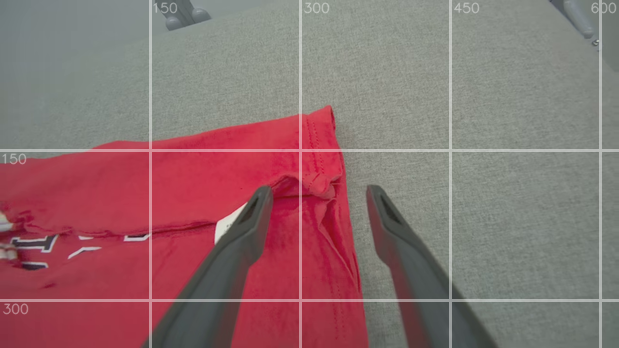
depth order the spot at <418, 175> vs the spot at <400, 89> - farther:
The spot at <400, 89>.
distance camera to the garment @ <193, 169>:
188 mm.
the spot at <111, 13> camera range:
537 mm.
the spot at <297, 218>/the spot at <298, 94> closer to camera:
The spot at <297, 218>.
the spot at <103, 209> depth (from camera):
187 mm.
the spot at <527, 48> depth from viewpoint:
202 mm.
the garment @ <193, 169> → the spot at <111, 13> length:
634 mm.
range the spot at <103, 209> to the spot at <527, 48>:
384 mm.
